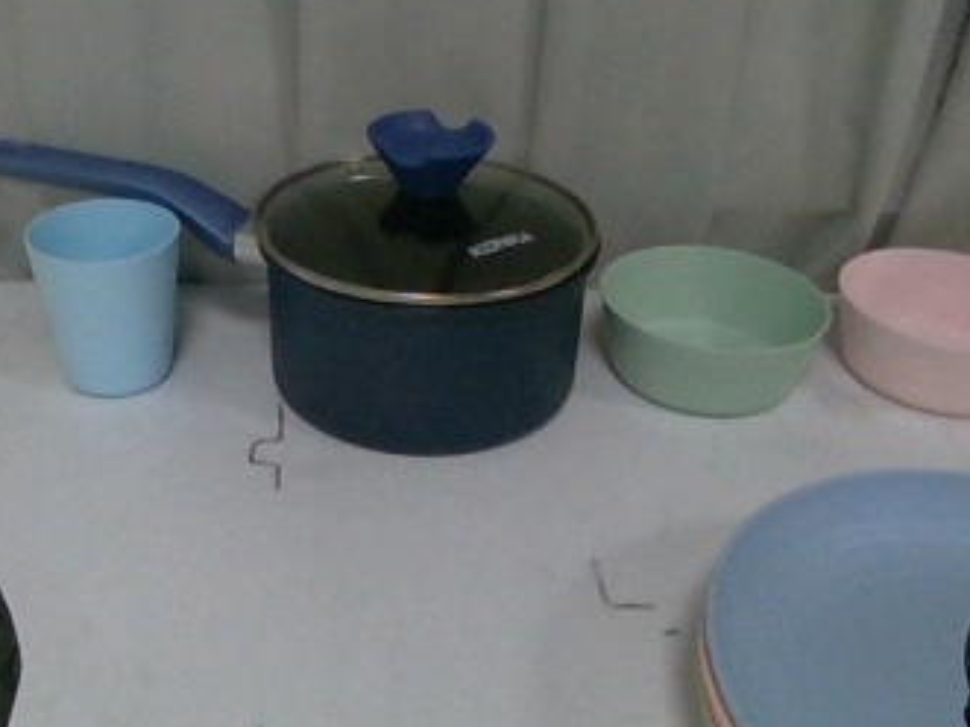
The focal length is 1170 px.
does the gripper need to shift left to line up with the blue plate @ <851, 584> no
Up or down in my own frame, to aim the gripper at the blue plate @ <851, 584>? down
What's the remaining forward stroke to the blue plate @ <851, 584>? 28 cm
